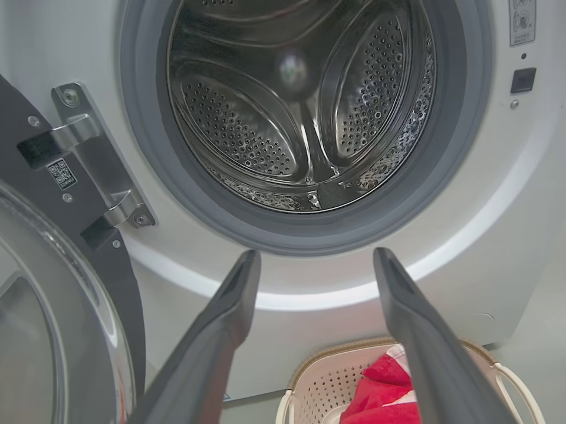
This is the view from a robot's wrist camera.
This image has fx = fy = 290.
### Which object lies further away from the lens, the spot at pixel column 162, row 281 or the spot at pixel column 452, row 309?
spot at pixel column 452, row 309

### Less than 130 mm between the lens and the spot at pixel column 539, row 123?
nope

### Depth ordering question: the spot at pixel column 300, row 301 in front of the spot at pixel column 38, row 44 relative to the camera?
nope

### the depth at the spot at pixel column 503, row 248? (Unit: millimetres) Digits only.
325

